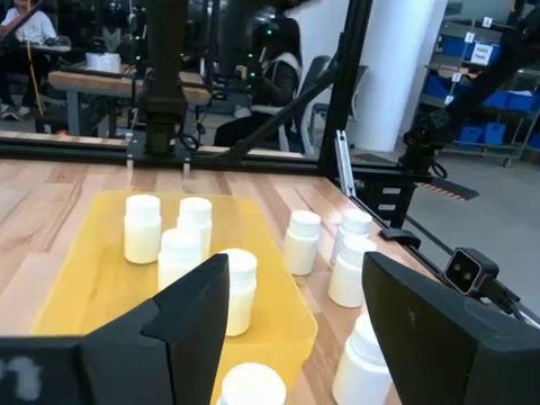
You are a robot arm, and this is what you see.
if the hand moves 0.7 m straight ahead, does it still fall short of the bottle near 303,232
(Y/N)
N
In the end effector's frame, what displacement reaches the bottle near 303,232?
The gripper should go 1.2 in right, 4.6 in down and 11.3 in forward.
